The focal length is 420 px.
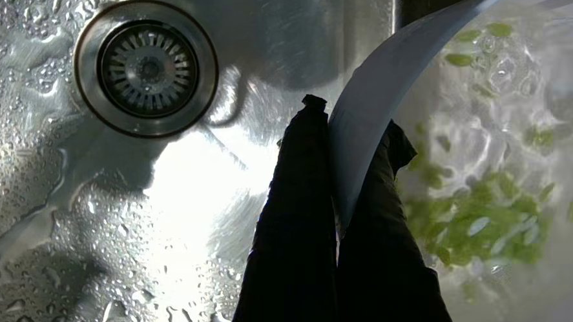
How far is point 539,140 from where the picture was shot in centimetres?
16.0

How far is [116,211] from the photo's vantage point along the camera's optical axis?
0.386m

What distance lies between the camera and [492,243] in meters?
0.159

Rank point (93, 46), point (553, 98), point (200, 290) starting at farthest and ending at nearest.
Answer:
1. point (200, 290)
2. point (93, 46)
3. point (553, 98)

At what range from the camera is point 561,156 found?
0.530ft

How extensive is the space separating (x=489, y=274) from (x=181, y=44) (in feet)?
0.989

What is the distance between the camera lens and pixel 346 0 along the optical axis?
0.394 meters

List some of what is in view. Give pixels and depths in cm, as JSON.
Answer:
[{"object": "steel sink", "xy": [31, 170], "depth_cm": 35.7}, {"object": "round drain", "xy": [146, 67], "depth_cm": 36.2}]

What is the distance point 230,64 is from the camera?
38.0 cm

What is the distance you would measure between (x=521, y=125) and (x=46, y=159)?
0.355m

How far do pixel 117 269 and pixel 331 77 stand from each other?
0.274 meters

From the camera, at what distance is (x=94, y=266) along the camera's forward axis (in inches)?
15.42

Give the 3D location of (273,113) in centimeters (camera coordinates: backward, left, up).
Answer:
(-40.3, 1.3, 4.6)

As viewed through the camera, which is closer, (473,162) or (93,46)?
(473,162)

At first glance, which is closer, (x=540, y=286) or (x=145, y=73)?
(x=540, y=286)

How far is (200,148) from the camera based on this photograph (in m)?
0.392

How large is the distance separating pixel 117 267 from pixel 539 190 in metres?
0.360

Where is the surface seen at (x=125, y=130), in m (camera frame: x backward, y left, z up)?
(-0.370, 0.142, 0.027)
